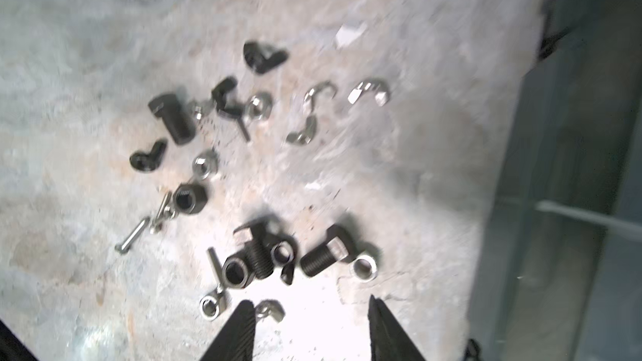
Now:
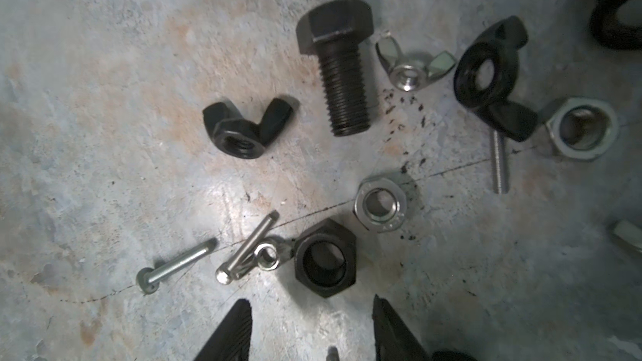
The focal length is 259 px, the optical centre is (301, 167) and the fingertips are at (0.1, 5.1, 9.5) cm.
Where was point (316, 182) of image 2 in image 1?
[182, 170]
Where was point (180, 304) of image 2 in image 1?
[140, 258]
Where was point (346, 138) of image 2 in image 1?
[188, 146]
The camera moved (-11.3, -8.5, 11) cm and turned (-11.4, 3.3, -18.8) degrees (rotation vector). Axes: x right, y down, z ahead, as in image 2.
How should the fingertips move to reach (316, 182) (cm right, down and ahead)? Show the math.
Match in image 1: (182, 170)
Lens distortion: small
Without the rotation = (182, 170) rotated by (11.4, -3.3, 18.8) degrees = (174, 74)
Shift in x = 174 − 316 = -142 px
Pixels from centre = 174 − 301 = -127 px
Depth = (focal length × move right − pixels from centre × move ahead) ÷ shift = (259 × (-11.3) − (-127) × 11) ÷ (-142) = (-2926.7 − (-1397)) ÷ (-142) = -1529.7 ÷ (-142) = 10.8 cm
Right of the camera = (x − centre x) × depth ÷ focal length = (316 − 301) × 10.8 ÷ 259 = 0.6 cm
Down from the camera = (y − centre y) × depth ÷ focal length = (182 − 167) × 10.8 ÷ 259 = 0.6 cm
From the fingertips = (right, down, depth) − fingertips = (0.6, 0.6, 10.8) − (0.1, 5.1, 9.5) = (0.5, -4.5, 1.3) cm
Is that point where the fingertips would close? no
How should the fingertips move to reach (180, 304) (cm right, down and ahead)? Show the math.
Match in image 1: (140, 258)
Lens distortion: small
Without the rotation = (140, 258) rotated by (11.4, -3.3, 18.8) degrees = (111, 148)
Shift in y = 148 − 304 = -156 px
Pixels from centre = 148 − 167 = -19 px
Depth = (focal length × move down − pixels from centre × move ahead) ÷ shift = (259 × (-8.5) − (-19) × 11) ÷ (-156) = (-2201.5 − (-209)) ÷ (-156) = -1992.5 ÷ (-156) = 12.8 cm
Right of the camera ≈ -6.0 cm
Down from the camera ≈ 6.3 cm
From the fingertips = (right, down, depth) − fingertips = (-6.0, 6.3, 12.8) − (0.1, 5.1, 9.5) = (-6.1, 1.2, 3.3) cm
Is that point where the fingertips would close? no
